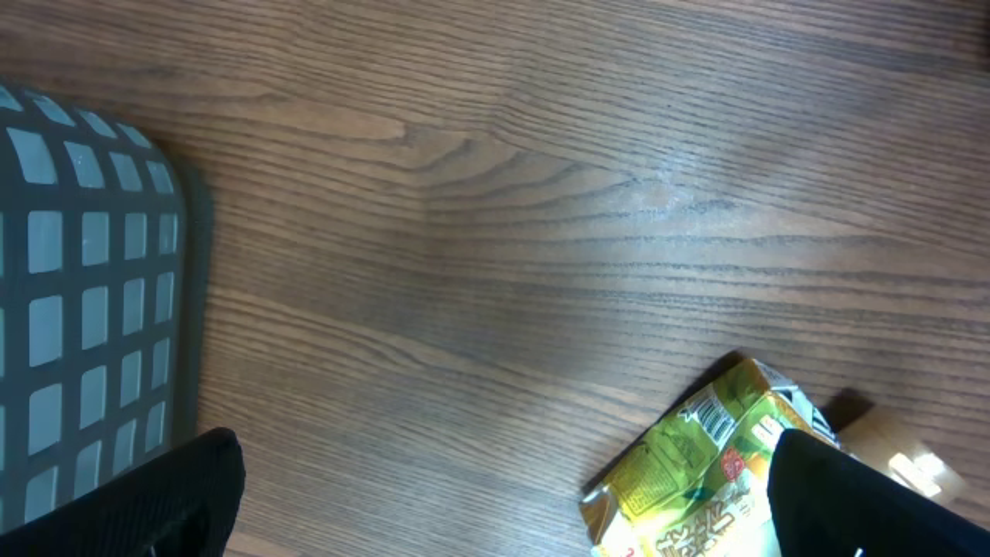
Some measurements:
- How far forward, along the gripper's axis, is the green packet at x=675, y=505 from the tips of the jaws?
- 4.3 inches
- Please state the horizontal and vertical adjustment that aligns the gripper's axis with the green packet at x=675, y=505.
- Right by 3.6 inches; down by 5.7 inches
